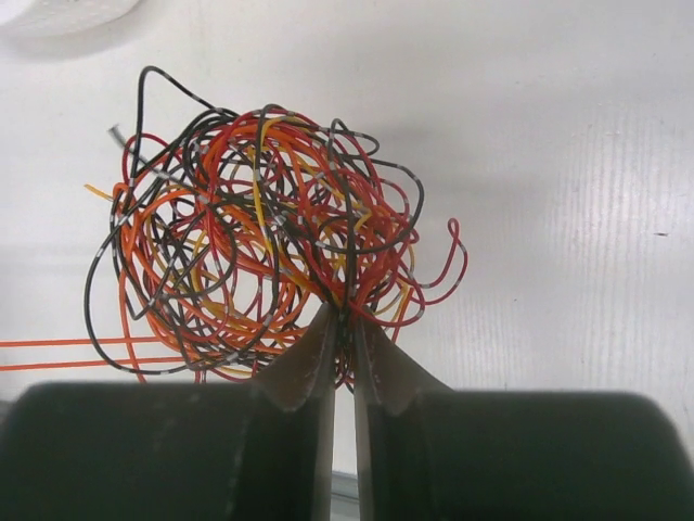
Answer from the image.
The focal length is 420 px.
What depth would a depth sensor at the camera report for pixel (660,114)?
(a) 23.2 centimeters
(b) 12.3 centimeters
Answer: a
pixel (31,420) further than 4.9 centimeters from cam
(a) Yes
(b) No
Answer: b
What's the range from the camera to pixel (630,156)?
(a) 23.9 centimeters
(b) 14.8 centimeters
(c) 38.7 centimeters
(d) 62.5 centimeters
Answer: a
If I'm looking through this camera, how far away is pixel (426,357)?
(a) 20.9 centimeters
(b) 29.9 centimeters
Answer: b
